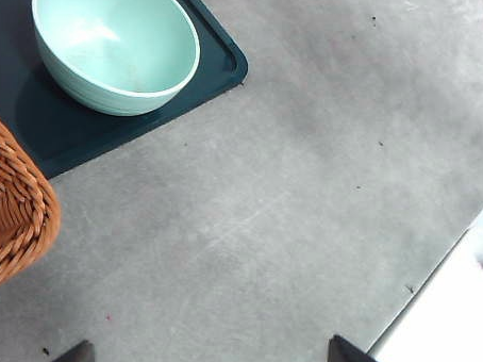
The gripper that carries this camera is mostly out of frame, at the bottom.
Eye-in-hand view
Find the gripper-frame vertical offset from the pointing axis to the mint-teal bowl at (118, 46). The gripper should go 78mm up.
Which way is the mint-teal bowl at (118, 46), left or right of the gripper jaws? For the mint-teal bowl at (118, 46), it's left.
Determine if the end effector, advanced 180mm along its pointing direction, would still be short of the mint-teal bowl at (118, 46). yes
